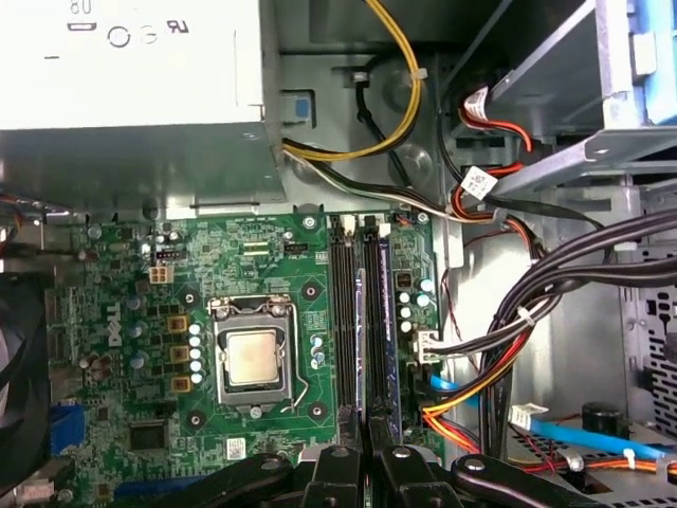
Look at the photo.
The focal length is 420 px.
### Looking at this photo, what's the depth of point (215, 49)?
124 millimeters

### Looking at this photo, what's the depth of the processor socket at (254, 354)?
256 millimeters

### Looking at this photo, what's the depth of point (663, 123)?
127 millimeters

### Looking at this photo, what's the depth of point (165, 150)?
148 millimeters

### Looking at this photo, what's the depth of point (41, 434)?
197 millimeters

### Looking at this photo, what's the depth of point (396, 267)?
268 millimeters

